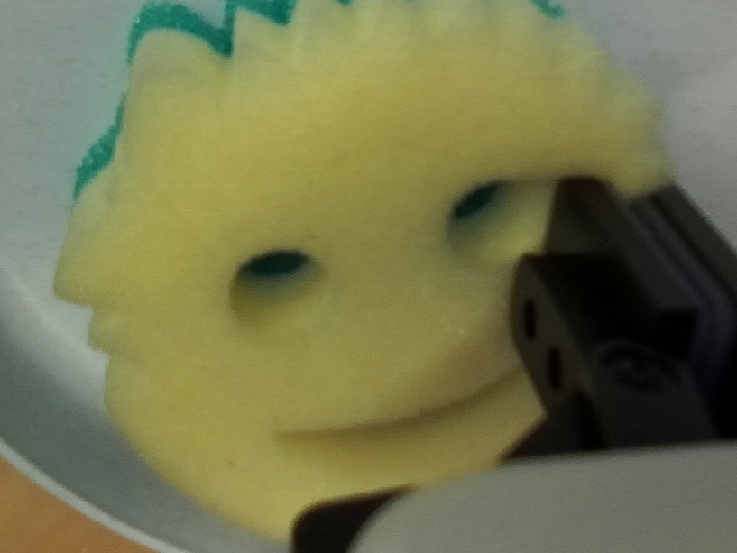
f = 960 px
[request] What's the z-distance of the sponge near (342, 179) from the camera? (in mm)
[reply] 144 mm
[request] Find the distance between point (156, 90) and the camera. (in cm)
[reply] 13.3 cm
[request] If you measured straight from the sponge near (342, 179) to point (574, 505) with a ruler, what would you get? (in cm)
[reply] 7.7 cm
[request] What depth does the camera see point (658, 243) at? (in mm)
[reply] 137 mm
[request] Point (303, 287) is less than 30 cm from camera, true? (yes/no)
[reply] yes
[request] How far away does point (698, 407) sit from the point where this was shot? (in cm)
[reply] 11.2 cm
